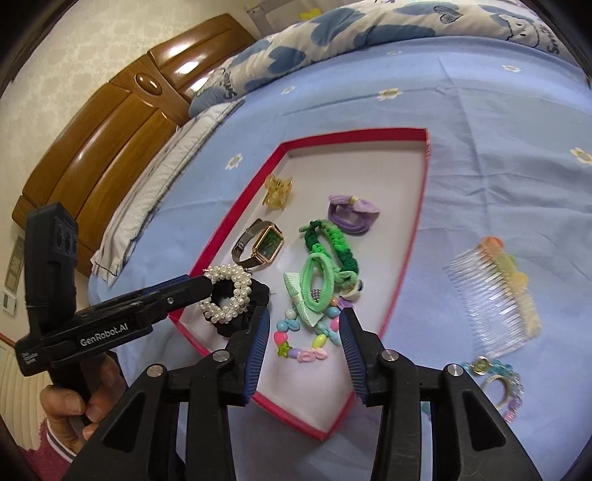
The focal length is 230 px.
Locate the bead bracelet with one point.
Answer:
[299,342]

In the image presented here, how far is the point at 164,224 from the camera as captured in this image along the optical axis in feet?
1.47

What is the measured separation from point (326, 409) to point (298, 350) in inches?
1.99

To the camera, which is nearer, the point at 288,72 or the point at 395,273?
the point at 395,273

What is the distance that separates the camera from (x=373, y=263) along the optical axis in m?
0.17

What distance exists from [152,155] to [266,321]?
42.70 inches

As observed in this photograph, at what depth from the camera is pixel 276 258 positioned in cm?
22.8

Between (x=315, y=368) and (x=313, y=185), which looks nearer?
(x=315, y=368)

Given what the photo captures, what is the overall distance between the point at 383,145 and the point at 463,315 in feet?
0.67

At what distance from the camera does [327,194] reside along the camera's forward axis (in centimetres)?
24.2

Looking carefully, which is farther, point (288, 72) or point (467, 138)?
point (288, 72)

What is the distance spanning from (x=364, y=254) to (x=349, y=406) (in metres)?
0.12

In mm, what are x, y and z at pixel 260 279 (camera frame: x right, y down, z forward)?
(-40, 25, 223)

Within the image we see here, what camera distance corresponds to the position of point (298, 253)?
218 millimetres

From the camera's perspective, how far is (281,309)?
19.2 centimetres

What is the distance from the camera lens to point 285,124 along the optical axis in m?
0.40

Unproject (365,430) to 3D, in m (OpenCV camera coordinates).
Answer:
(0.042, 0.114, 0.110)

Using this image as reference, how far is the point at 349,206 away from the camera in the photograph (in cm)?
20.2
